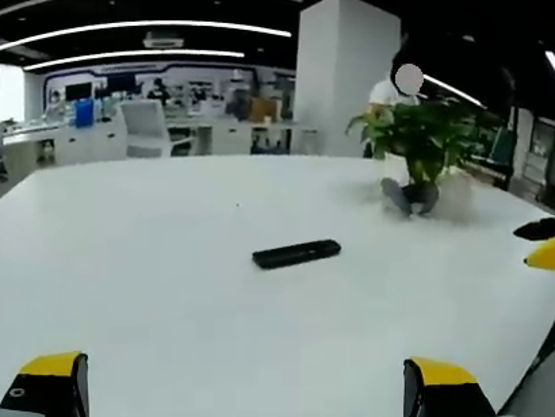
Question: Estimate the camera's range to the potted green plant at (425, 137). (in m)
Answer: That's 0.668 metres.

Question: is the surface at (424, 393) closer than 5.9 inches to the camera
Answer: Yes.

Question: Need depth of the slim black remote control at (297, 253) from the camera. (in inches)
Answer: The camera is 17.3 inches from the slim black remote control at (297, 253).

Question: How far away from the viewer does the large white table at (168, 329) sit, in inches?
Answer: I'd estimate 10.7 inches.

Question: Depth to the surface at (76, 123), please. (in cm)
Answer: Roughly 232.6 centimetres from the viewpoint.

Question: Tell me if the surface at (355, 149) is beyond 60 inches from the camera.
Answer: Yes.

